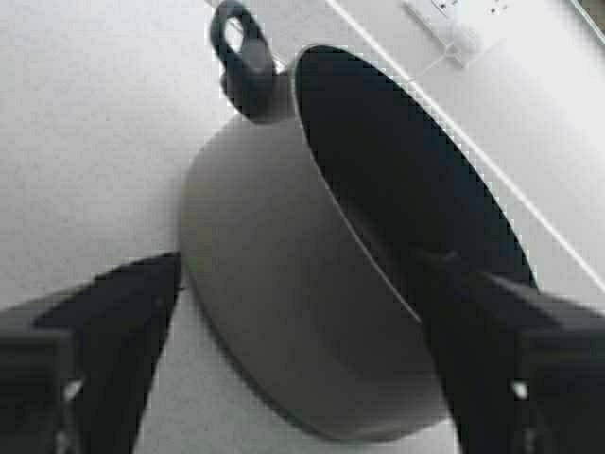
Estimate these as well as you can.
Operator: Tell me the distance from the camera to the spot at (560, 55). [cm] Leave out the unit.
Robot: 68.3
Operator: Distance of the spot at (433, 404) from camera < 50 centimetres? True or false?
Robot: True.
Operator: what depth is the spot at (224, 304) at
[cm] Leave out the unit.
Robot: 37.1
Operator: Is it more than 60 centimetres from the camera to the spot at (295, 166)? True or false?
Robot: False.
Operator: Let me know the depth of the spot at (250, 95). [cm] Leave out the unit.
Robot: 38.2
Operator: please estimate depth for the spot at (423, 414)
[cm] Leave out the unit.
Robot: 37.9
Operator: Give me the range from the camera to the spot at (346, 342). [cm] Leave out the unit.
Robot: 37.7
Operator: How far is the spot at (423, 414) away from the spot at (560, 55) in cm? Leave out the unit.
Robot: 48.0
